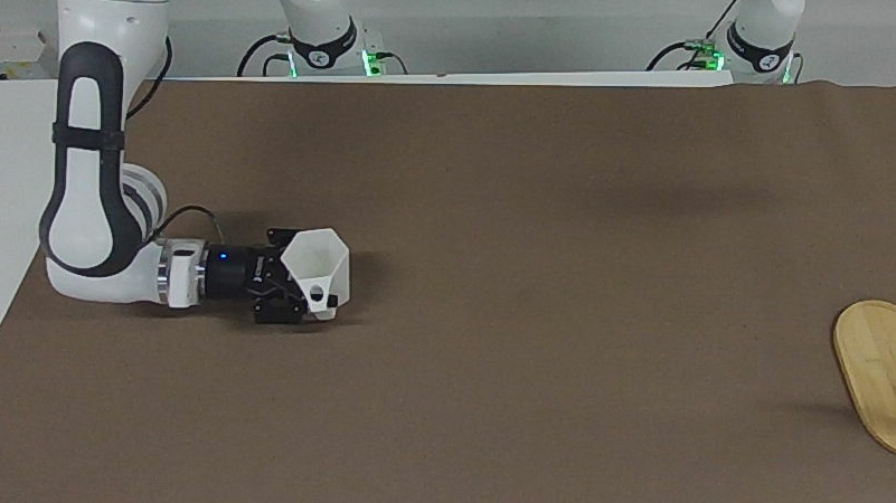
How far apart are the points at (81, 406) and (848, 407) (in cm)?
99.3
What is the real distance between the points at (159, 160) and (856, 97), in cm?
120.2
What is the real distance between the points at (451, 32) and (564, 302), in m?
1.172
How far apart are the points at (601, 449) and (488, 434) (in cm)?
14.4
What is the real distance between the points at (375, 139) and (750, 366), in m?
0.694
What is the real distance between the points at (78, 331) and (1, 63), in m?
1.338
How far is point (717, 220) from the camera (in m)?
1.077
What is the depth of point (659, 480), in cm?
84.6
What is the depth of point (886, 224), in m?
1.072
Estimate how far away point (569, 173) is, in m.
1.128
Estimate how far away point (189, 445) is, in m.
0.858
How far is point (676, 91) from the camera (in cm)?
124.4
